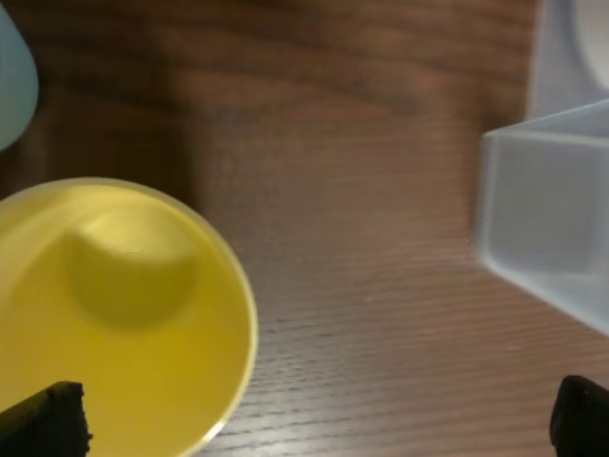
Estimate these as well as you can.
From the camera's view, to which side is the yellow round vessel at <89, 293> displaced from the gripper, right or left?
left
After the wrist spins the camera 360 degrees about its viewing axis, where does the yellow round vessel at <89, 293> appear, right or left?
left
